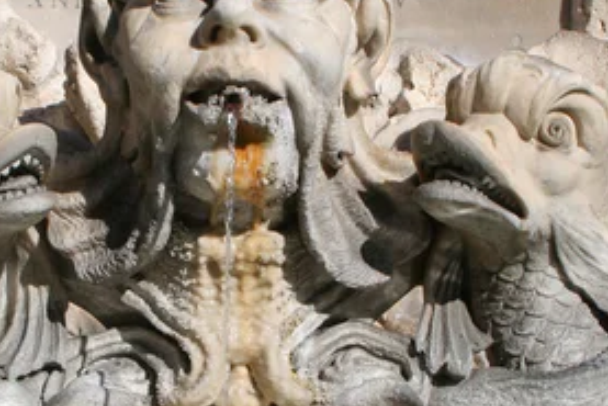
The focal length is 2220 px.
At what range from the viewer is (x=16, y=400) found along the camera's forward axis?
214 inches

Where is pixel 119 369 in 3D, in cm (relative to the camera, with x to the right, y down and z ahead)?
(-46, 42, 556)

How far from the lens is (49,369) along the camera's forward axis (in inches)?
221

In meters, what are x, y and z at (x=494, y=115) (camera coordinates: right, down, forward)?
(0.48, -0.22, 5.63)

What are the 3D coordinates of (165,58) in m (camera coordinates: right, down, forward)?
(-0.34, -0.35, 5.41)

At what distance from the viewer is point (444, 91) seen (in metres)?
6.54

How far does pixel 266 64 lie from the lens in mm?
5356

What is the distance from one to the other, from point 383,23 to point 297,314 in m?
0.82

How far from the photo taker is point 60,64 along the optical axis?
22.1ft

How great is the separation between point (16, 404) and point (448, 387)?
3.52ft

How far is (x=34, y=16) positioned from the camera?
682 cm

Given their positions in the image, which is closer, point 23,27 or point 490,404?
point 490,404

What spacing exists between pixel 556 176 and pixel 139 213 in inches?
41.9

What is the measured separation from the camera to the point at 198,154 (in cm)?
540

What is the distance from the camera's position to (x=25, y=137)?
542 cm

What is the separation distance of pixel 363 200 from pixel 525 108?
1.67ft

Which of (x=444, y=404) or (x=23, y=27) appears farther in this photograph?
(x=23, y=27)

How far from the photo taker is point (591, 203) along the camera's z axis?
224 inches

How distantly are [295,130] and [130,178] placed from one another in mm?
559

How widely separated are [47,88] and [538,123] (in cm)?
174
